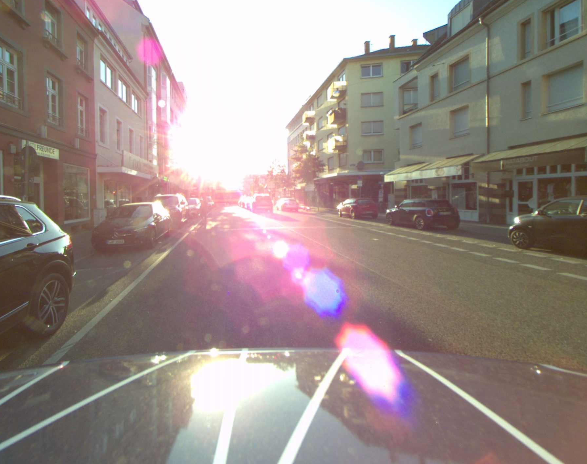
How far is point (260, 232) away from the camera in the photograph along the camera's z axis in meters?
13.1

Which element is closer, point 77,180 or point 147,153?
point 77,180

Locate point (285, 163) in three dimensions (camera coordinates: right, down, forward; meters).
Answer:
(-1.83, -12.81, 55.33)

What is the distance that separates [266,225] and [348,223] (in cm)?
527

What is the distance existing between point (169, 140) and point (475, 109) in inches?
1097

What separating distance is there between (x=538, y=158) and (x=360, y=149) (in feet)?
69.8

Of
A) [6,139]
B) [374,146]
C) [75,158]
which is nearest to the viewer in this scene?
[6,139]

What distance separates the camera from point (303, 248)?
9274mm

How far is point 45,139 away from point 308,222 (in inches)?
535

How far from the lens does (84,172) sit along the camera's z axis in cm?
1334

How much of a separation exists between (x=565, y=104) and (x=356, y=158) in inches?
807

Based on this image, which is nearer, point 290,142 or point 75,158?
point 75,158

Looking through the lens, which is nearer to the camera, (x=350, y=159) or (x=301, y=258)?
(x=301, y=258)

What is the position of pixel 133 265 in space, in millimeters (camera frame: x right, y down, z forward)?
(-4151, 885, 7254)

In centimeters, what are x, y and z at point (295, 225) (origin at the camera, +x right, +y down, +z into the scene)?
(-1, -36, 1604)

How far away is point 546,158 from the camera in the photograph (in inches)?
497

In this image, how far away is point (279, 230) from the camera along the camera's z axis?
13.7 m

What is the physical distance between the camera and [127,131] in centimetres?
1781

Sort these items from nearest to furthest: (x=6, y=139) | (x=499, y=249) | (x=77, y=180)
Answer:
(x=6, y=139) → (x=499, y=249) → (x=77, y=180)

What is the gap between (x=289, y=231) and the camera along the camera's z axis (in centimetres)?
1343

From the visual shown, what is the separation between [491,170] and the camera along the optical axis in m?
15.0

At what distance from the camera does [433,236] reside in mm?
13395

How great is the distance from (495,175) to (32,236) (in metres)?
18.7
